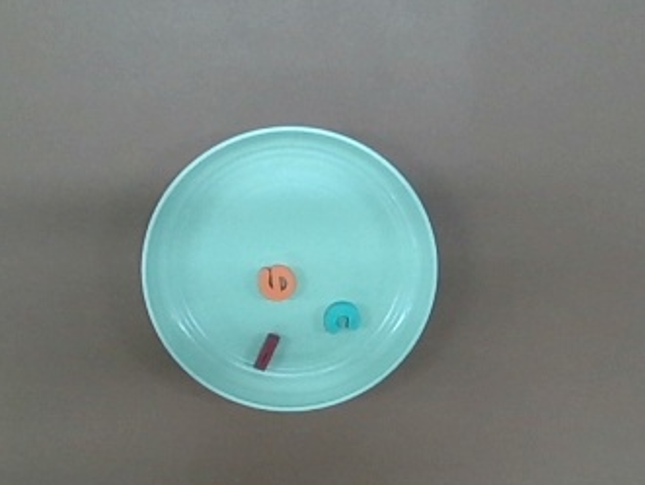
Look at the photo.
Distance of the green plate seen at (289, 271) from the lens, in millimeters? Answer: Roughly 522 millimeters.
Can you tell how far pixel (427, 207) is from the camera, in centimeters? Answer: Roughly 52.7 centimeters.
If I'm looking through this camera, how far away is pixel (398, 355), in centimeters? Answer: Roughly 52.2 centimeters.
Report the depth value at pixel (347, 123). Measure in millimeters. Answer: Roughly 511 millimeters.
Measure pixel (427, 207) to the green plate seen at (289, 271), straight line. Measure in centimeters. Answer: Roughly 10.5 centimeters.
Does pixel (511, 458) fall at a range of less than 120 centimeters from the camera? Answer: Yes.
